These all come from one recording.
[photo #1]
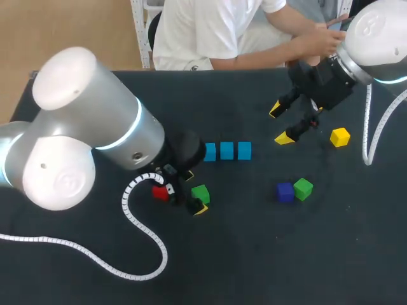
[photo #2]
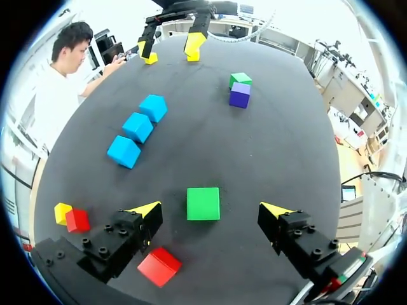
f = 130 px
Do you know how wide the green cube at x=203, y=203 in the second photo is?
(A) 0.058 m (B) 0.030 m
B

